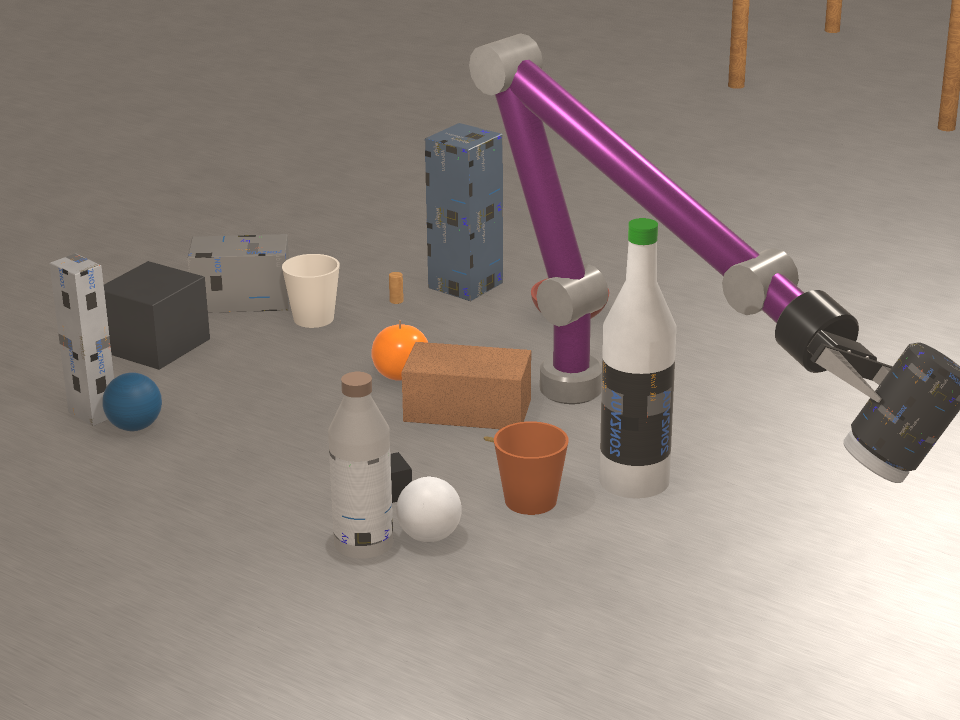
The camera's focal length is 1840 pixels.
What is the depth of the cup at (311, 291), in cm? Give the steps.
Real size ≈ 9.7 cm
Edge pixels: (311, 254), (311, 327)
Apparent size = 327 - 254 = 73 px
Depth = focal length * real size / apparent size = 1840 * 9.7 / 73 = 244.5 cm
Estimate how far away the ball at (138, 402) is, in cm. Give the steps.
Real size ≈ 6.5 cm
Edge pixels: (102, 402), (161, 402)
Apparent size = 161 - 102 = 59 px
Depth = focal length * real size / apparent size = 1840 * 6.5 / 59 = 202.7 cm
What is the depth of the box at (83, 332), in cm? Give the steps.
Real size ≈ 19.9 cm
Edge pixels: (74, 254), (95, 424)
Apparent size = sqrt((95 - 74)^2 + (424 - 254)^2) = 171 px
Depth = focal length * real size / apparent size = 1840 * 19.9 / 171 = 214.1 cm
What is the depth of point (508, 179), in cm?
277.5
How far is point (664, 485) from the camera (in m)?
1.97
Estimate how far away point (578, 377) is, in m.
2.13
